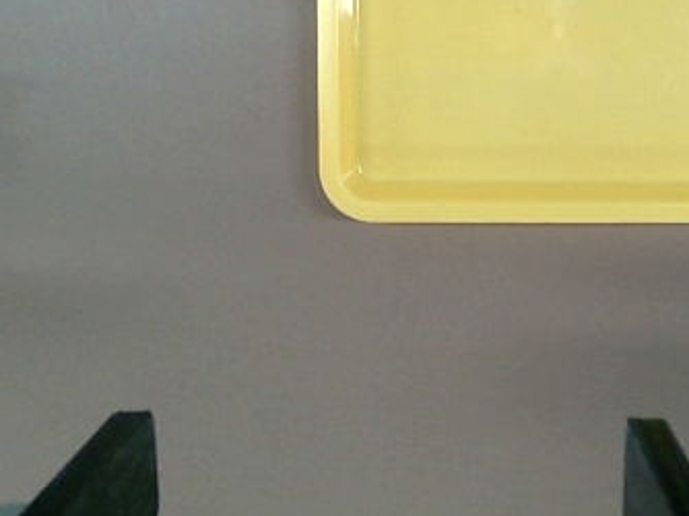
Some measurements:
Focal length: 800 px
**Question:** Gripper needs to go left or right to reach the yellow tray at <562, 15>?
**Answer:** right

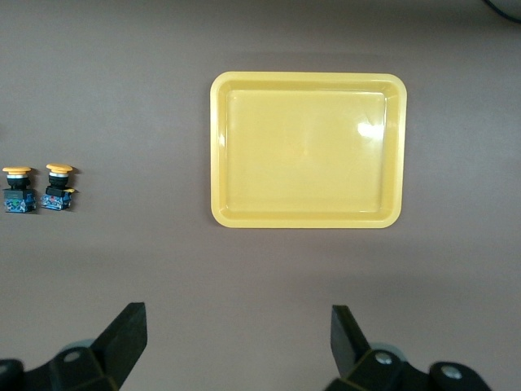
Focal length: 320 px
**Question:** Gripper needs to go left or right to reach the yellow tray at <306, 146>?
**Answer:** right

